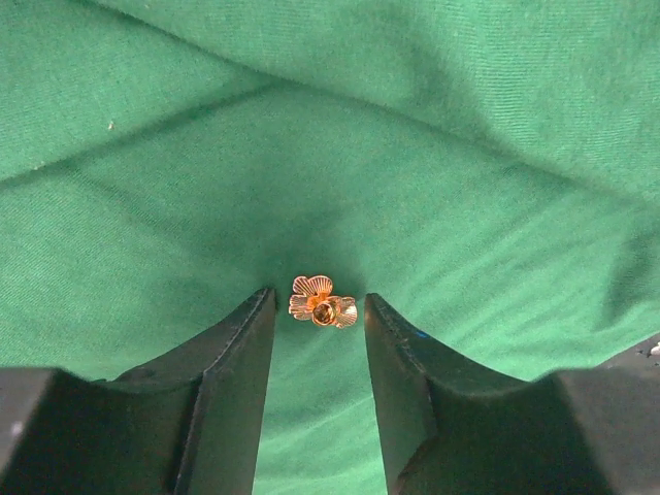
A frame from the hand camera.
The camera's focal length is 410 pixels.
**Depth order question: does the small gold flower brooch at <322, 303> come after pixel <395, 98> going away from the camera? (Y/N)**
Y

**Given pixel <405, 315> and pixel <172, 41>, return the one closer to the camera. Use a full sentence.**
Between pixel <405, 315> and pixel <172, 41>, the one closer to the camera is pixel <172, 41>.

**Compared with pixel <243, 177>, is pixel <483, 265> farther from the camera? (Y/N)**
Y

